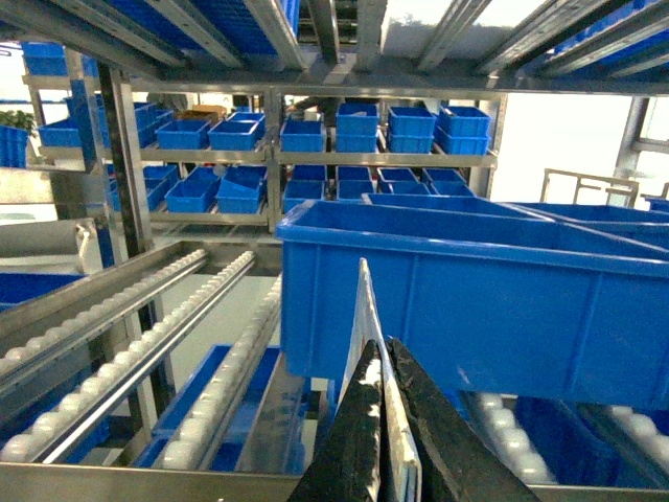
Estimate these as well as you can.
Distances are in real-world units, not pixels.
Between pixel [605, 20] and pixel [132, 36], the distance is 87.4 cm.
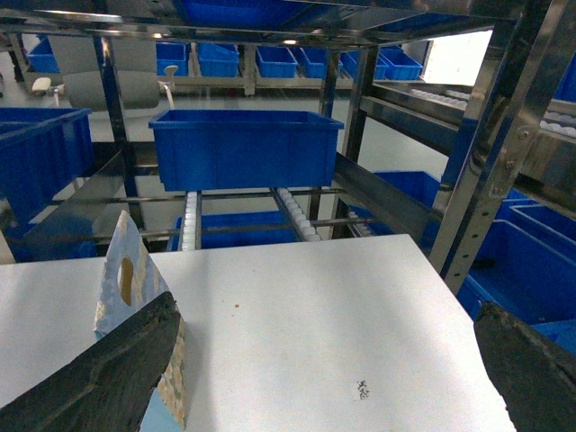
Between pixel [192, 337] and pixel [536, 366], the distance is 36.0 cm.
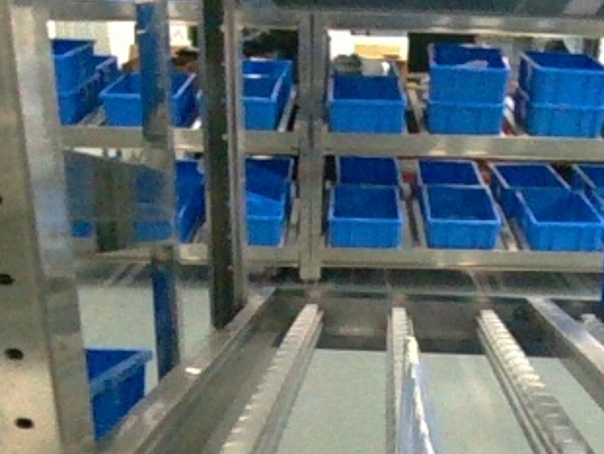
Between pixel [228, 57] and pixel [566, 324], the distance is 60.4 cm.
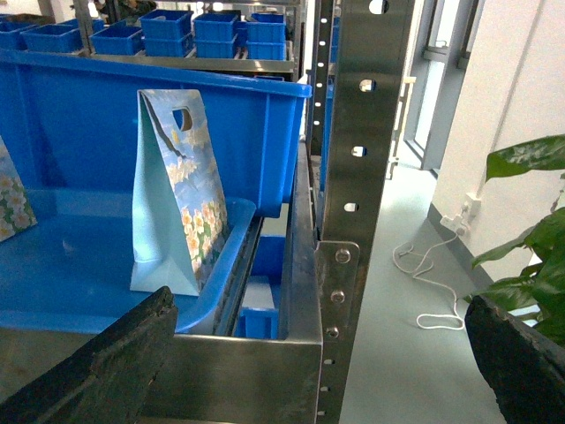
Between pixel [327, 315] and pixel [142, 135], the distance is 23.9 cm.
